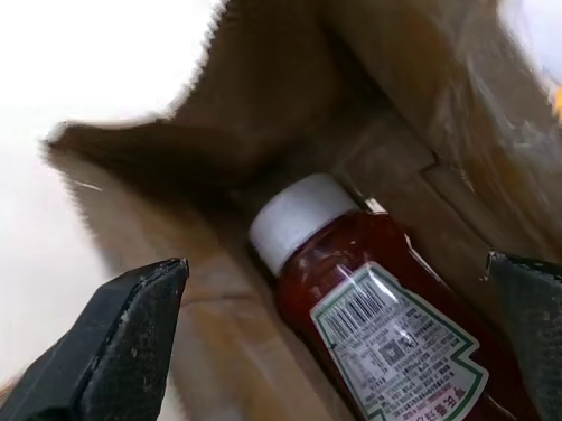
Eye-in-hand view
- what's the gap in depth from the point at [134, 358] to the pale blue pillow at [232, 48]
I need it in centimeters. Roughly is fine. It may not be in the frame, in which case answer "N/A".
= N/A
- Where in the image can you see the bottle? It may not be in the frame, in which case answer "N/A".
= [389, 330]
